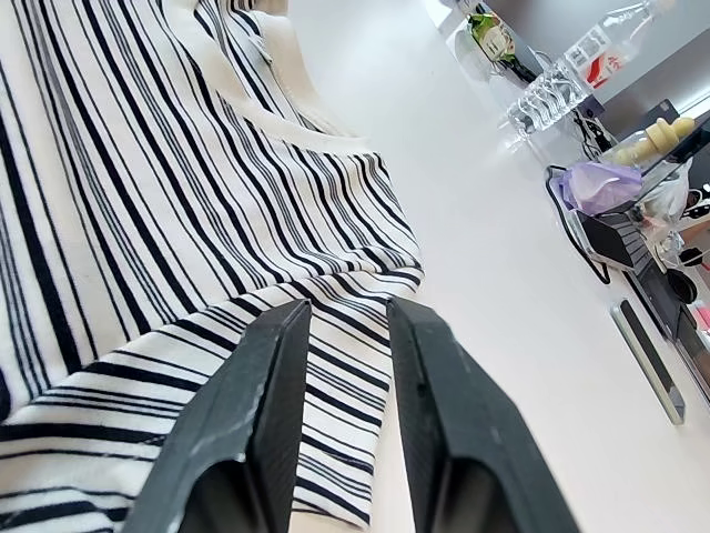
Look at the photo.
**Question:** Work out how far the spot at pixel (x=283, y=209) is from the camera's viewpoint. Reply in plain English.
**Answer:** From where the picture was taken, the spot at pixel (x=283, y=209) is about 0.202 meters away.

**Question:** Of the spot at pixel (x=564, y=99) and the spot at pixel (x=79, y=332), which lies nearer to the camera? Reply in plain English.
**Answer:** Of the spot at pixel (x=79, y=332) and the spot at pixel (x=564, y=99), the one nearer the lens is the spot at pixel (x=79, y=332).

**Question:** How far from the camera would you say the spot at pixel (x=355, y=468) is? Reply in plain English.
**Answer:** The spot at pixel (x=355, y=468) appears at a camera distance of 0.156 meters.

